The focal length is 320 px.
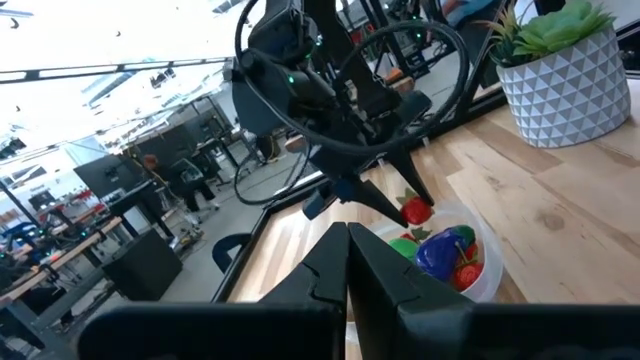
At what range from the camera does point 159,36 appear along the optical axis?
16.815ft

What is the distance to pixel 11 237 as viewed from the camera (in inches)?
127.23

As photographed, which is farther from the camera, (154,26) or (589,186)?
(154,26)

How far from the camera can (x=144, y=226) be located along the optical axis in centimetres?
443.2

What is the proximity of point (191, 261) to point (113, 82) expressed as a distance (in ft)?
10.618

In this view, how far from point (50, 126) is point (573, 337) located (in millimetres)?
6069

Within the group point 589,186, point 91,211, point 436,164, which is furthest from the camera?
point 91,211

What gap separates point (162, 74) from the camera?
5303mm

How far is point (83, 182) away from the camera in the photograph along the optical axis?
4.489 m

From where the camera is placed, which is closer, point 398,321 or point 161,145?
point 398,321

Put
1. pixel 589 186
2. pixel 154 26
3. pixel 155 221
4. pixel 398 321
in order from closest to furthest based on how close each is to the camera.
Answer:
pixel 398 321
pixel 589 186
pixel 155 221
pixel 154 26

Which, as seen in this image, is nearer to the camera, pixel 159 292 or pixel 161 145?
pixel 159 292

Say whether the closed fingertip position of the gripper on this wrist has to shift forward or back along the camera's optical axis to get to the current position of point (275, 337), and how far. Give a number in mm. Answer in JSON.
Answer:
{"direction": "back", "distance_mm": 75}

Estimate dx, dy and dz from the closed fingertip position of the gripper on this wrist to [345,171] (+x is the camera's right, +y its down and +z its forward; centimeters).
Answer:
(1.3, -3.1, 21.8)

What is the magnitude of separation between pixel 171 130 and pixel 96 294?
2.673 meters

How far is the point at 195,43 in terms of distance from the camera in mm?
5370

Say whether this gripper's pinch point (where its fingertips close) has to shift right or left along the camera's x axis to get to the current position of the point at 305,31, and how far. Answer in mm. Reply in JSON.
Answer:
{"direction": "left", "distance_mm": 26}

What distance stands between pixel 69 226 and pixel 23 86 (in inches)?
88.31

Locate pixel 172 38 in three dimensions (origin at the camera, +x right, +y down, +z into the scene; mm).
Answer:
(-2436, -2346, 5209)

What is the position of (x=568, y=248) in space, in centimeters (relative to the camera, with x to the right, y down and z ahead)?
(22.5, 6.0, 29.3)

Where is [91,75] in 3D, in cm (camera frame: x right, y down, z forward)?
(-346.7, -161.4, 480.2)

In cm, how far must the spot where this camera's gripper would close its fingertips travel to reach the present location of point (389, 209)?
24.2

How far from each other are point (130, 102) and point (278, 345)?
611.4 centimetres

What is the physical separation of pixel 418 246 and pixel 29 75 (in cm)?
561.2

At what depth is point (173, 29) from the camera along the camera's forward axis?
519.4 cm

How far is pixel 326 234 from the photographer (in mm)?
93

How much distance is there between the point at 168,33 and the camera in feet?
16.997
